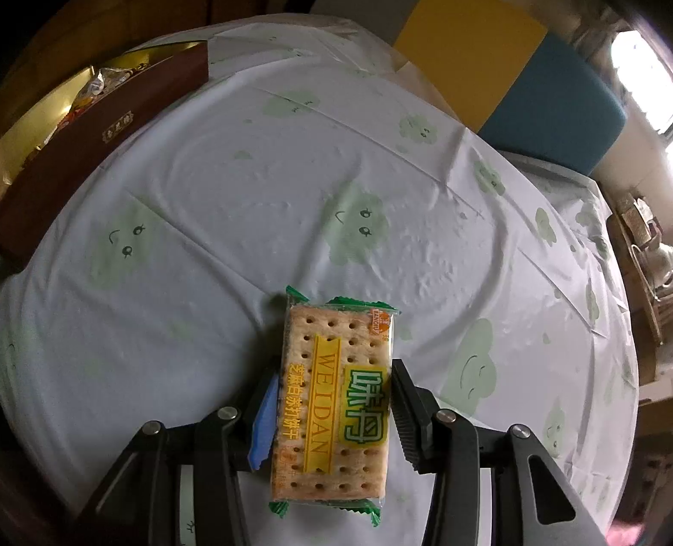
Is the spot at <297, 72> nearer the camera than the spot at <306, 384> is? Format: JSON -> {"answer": false}
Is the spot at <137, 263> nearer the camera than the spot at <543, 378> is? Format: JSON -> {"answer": true}
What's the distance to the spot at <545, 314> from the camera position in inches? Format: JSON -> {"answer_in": 7.1}
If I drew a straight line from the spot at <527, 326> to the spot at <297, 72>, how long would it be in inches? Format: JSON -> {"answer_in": 13.8}
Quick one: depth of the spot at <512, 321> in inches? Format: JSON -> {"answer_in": 6.5}
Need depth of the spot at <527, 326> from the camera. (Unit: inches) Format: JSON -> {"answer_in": 6.6}
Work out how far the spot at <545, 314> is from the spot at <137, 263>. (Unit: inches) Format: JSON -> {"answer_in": 12.1}
